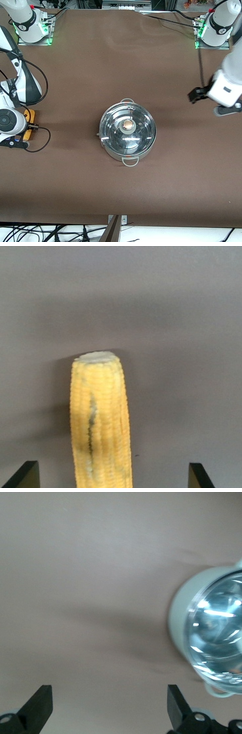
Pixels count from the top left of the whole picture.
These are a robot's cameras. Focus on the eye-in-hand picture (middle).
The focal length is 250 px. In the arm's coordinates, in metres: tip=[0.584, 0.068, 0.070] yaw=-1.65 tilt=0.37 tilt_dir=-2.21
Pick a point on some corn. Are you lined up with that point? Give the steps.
Corn: at (101, 440)
Where the gripper would land: (104, 442)
Offset right in the picture ≈ -0.002 m
Offset up in the picture ≈ 0.002 m
Picture right, in the arm's axes = (cos(yaw), sin(yaw)) = (cos(-1.65), sin(-1.65)) = (-0.079, -0.997)
Picture up, in the arm's axes = (-sin(yaw), cos(yaw)) = (0.997, -0.079)
Move = offset right × picture right + offset up × picture up = -0.002 × (-0.079, -0.997) + 0.002 × (0.997, -0.079) = (0.002, 0.002) m
New position = tip + move = (0.584, 0.068) + (0.002, 0.002) = (0.586, 0.070) m
Distance to move = √(0.002² + 0.002²) = 0.003 m
Lined up (within 0.02 m)? 0.003 < 0.02, so yes
